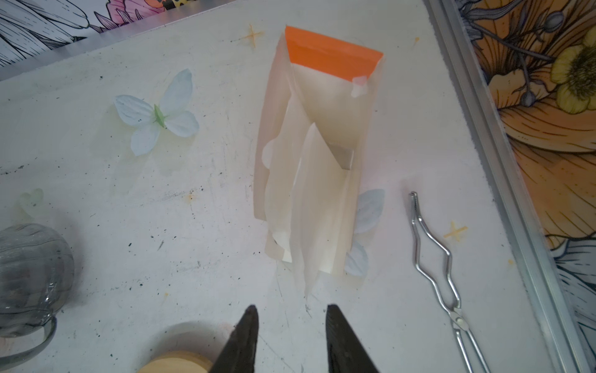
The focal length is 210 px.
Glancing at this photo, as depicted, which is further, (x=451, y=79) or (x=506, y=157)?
(x=506, y=157)

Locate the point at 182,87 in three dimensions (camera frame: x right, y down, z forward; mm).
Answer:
(-135, -127, 258)

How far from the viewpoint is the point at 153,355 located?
22.2 centimetres

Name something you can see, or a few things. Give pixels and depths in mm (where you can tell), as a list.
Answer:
- orange-topped pouch [332,58]: 106 mm
- thin coffee filter [317,200]

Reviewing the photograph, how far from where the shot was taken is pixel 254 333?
0.078 meters

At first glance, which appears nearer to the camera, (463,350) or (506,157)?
(463,350)

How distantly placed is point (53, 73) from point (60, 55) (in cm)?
3.8

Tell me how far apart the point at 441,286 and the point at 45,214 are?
455mm

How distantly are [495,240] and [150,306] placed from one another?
1.193 ft

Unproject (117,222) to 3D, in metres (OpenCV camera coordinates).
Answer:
(-0.205, 0.027, 0.245)

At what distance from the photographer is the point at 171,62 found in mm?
265

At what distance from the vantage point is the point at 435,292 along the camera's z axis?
0.666ft

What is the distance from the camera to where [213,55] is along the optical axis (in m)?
0.260

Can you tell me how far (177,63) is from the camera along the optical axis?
26.3 cm

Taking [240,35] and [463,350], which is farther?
[240,35]

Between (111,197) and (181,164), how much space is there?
0.093 m

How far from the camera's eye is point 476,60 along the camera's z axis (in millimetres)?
275

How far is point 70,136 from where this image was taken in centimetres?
26.6
